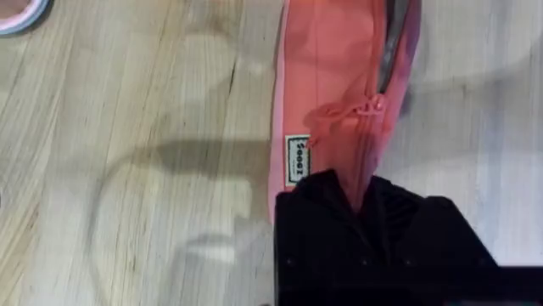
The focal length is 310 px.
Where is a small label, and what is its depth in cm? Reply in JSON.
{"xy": [295, 161], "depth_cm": 20.2}
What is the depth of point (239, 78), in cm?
26.9
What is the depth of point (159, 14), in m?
0.270
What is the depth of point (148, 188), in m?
0.256
